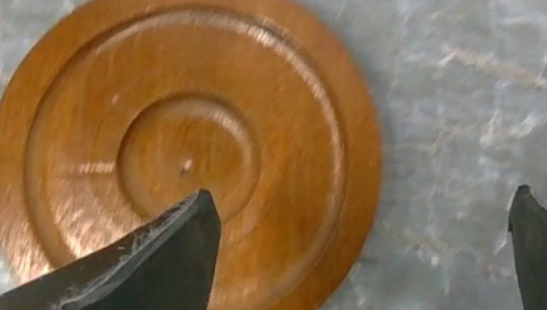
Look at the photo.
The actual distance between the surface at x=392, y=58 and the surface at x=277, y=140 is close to four centimetres.
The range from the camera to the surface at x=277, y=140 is nineteen centimetres.
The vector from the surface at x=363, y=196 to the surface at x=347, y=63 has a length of four centimetres.
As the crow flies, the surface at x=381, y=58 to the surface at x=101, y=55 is eight centimetres.
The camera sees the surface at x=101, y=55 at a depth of nineteen centimetres.
